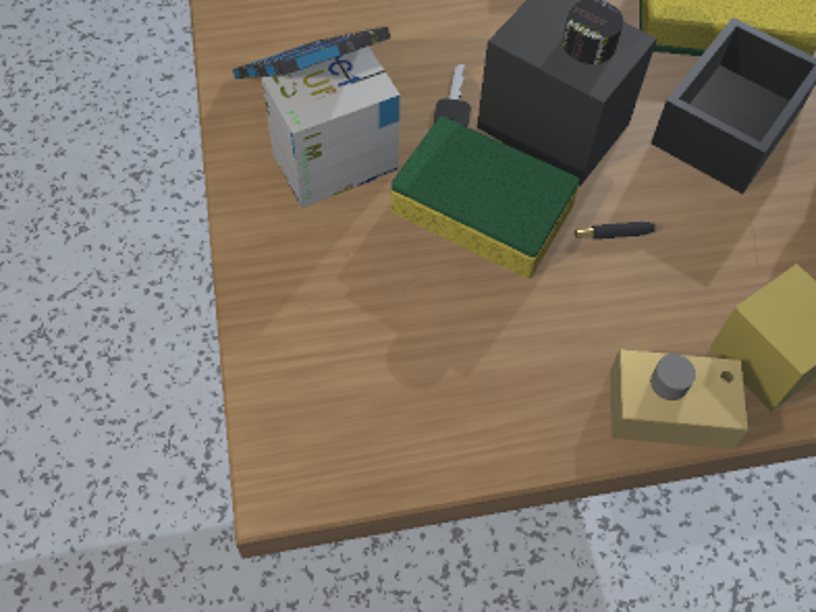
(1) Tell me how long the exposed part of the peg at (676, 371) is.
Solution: 1.4 cm
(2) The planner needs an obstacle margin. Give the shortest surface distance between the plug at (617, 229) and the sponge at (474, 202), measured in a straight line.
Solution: 0.8 cm
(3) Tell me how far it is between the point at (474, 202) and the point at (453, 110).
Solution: 9.5 cm
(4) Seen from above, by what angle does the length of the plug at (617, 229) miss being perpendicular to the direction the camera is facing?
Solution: 6°
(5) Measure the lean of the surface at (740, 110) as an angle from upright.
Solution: 90°
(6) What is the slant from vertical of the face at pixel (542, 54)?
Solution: 89°
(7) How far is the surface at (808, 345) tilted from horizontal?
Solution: 0°
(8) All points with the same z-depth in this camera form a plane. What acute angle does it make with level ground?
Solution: 29°
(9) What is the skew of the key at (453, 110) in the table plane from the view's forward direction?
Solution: 8°
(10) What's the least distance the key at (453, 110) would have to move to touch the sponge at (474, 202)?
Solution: 1.4 cm
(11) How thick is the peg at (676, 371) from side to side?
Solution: 2.0 cm
